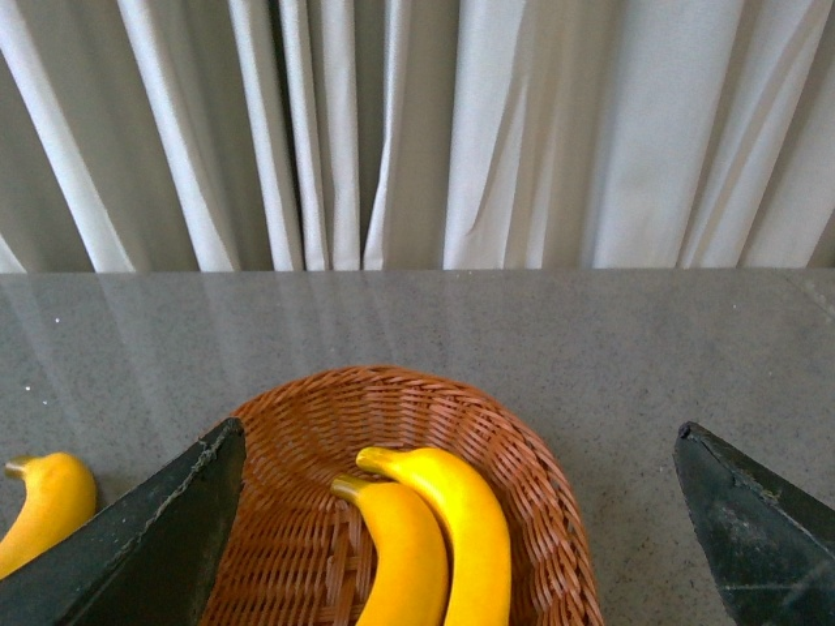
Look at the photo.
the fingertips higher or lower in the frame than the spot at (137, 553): Higher
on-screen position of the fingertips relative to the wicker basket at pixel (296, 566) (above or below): Above
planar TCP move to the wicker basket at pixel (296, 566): Left by 0.082 meters and down by 0.218 meters
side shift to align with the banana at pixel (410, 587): Left by 0.012 meters
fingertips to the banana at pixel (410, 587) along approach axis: 0.079 meters
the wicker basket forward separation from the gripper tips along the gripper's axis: 0.120 meters
